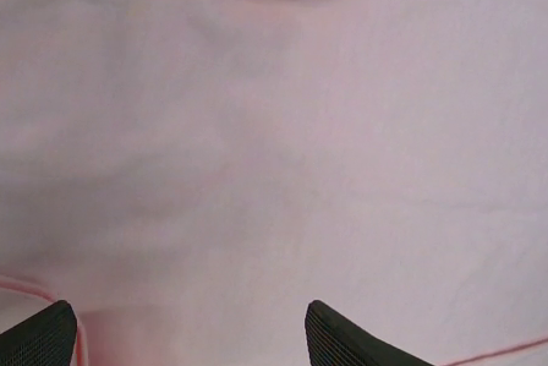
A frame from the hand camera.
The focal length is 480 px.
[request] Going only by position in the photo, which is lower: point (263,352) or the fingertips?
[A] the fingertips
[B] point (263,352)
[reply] B
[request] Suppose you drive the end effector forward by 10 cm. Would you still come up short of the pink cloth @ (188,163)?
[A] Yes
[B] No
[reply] B
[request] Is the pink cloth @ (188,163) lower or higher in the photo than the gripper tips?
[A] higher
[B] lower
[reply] A
